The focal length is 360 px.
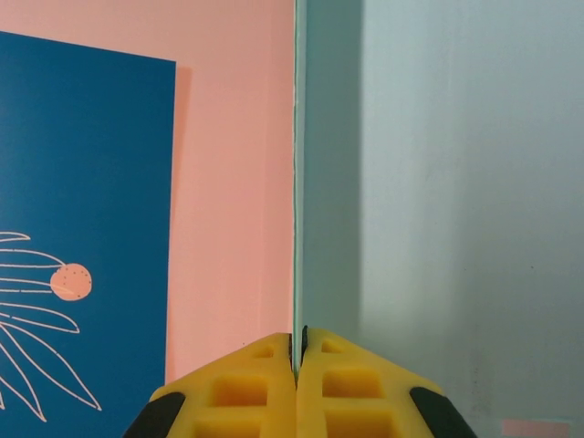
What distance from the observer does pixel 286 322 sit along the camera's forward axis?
0.41m

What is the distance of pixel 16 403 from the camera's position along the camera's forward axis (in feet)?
1.09

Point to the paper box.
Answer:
(438, 182)

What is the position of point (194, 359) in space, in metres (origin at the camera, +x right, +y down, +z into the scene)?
(-0.105, 0.153, 0.385)

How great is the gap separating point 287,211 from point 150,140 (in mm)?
165

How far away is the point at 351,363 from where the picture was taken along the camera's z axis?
7.3cm

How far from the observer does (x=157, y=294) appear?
1.222ft

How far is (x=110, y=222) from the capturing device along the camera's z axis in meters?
0.36

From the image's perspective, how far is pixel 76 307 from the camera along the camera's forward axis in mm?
348

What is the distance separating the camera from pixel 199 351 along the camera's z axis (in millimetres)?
387

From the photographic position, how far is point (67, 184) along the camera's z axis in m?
0.34

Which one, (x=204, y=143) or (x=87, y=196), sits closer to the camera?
(x=87, y=196)

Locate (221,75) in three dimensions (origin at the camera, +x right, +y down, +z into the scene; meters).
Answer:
(-0.077, -0.155, 0.388)

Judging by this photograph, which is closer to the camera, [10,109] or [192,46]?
[10,109]

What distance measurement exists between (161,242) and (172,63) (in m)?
0.19

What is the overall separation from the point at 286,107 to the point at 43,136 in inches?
9.70
